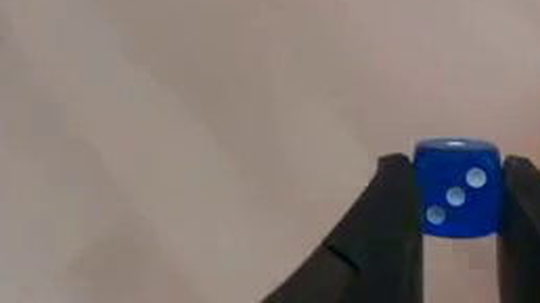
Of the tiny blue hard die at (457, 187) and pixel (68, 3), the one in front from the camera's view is the tiny blue hard die at (457, 187).
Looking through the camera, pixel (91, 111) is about 13.6in away.
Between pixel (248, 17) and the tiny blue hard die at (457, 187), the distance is 9.3in.
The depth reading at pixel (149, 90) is 13.3in.
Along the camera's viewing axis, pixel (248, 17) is 12.8in out.
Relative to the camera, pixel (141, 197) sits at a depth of 13.0in.
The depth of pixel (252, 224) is 12.3in.
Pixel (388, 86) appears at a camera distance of 11.8in.
